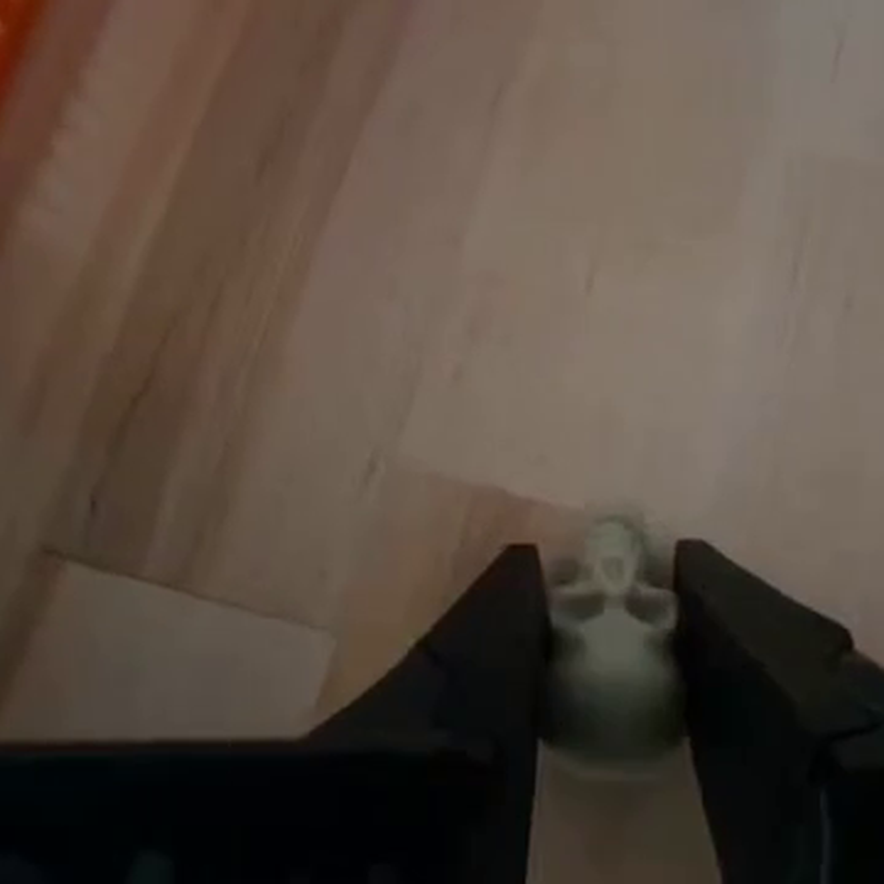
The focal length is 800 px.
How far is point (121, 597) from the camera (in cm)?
10.9
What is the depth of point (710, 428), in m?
0.114
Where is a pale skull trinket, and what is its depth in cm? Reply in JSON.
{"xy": [615, 649], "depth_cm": 9.0}
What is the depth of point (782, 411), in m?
0.115
